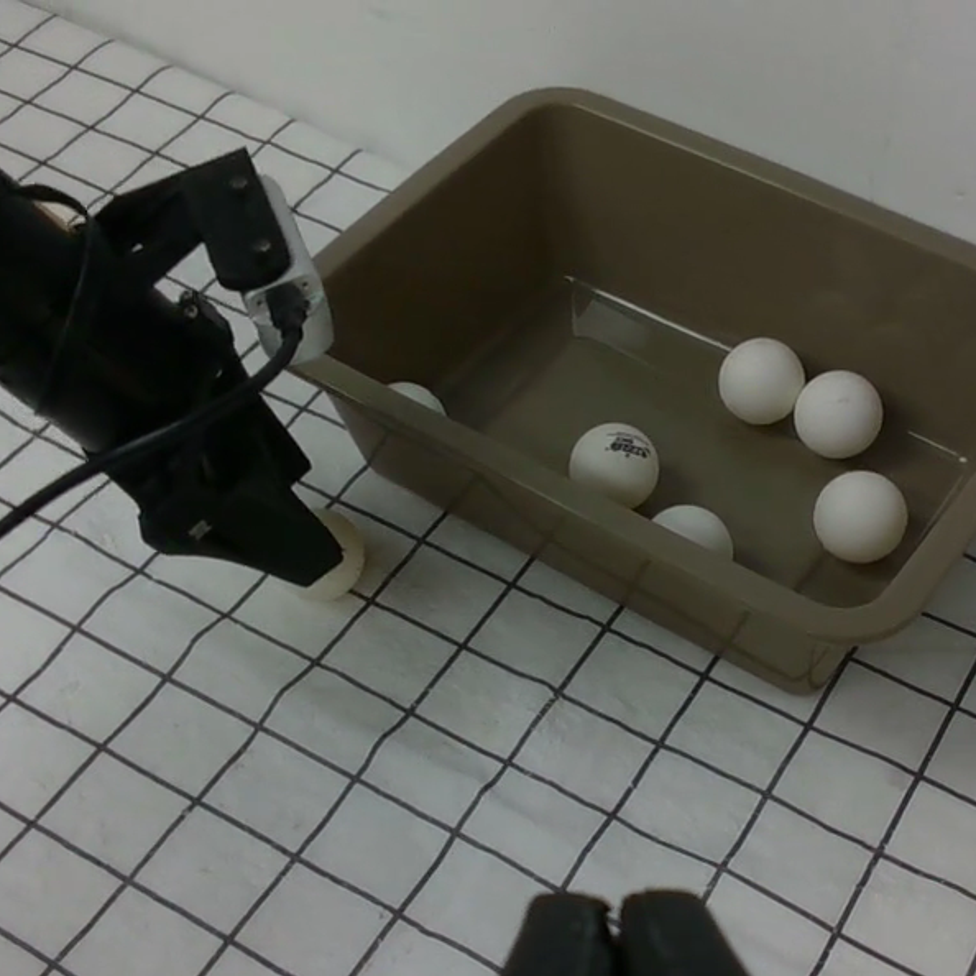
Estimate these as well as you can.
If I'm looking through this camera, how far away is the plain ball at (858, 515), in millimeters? 642 mm
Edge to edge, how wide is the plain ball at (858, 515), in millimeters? 40 mm
